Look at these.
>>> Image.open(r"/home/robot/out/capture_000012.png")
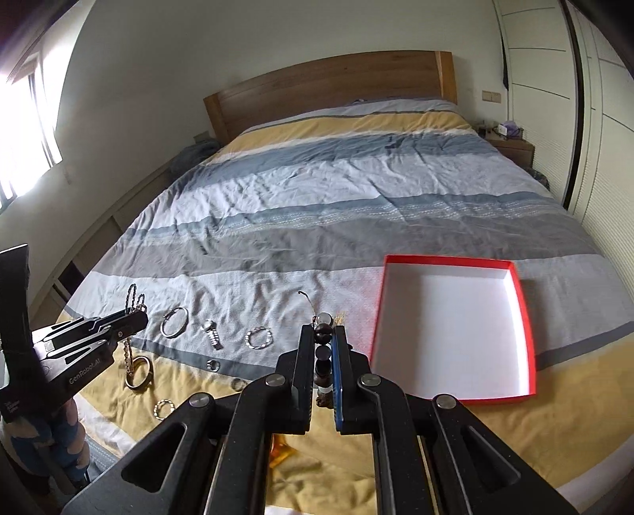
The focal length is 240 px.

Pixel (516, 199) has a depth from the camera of 47 cm.
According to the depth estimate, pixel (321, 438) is 23 cm from the camera.
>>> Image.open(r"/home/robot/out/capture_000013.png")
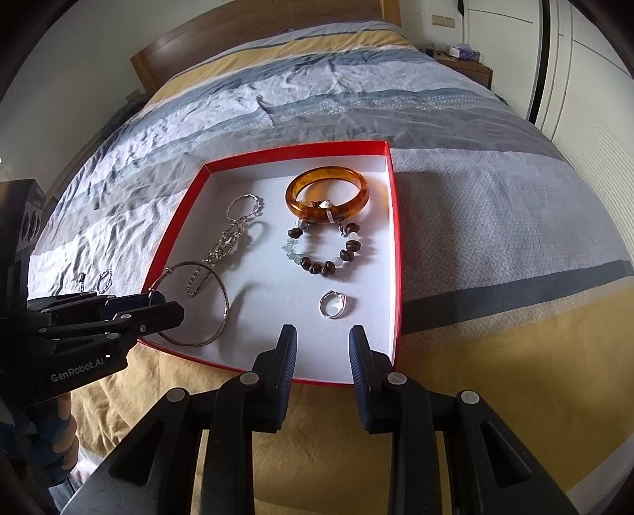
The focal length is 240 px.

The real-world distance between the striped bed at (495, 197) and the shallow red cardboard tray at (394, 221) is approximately 13 cm.
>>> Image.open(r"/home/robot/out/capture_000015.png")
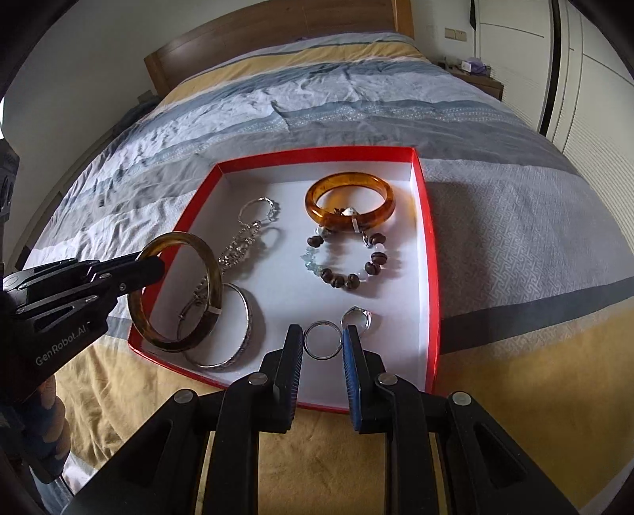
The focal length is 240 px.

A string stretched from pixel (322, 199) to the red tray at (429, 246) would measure 12 cm.
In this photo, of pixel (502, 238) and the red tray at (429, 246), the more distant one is pixel (502, 238).
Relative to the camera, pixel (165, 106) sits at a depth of 93 cm.
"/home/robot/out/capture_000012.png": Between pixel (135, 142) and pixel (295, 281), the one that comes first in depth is pixel (295, 281).
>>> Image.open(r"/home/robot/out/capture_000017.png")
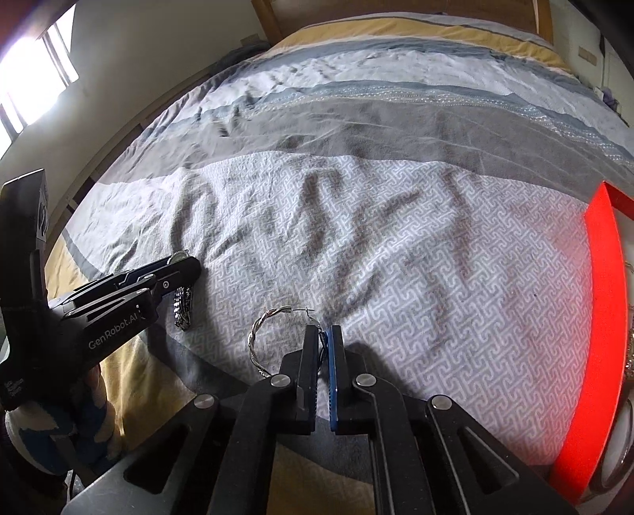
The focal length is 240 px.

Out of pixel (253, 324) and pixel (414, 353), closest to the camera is pixel (414, 353).
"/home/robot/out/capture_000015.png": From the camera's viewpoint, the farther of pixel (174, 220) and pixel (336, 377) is pixel (174, 220).
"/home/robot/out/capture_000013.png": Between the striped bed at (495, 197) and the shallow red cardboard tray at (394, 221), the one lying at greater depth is the striped bed.
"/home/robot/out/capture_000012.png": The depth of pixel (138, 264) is 61 cm.
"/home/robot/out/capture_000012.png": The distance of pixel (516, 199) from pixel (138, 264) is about 111 cm.
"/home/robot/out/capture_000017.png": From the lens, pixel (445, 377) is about 10 cm away.
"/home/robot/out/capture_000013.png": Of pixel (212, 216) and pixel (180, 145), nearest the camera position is pixel (212, 216).
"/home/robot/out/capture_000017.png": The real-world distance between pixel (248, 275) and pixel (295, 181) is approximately 8 cm.
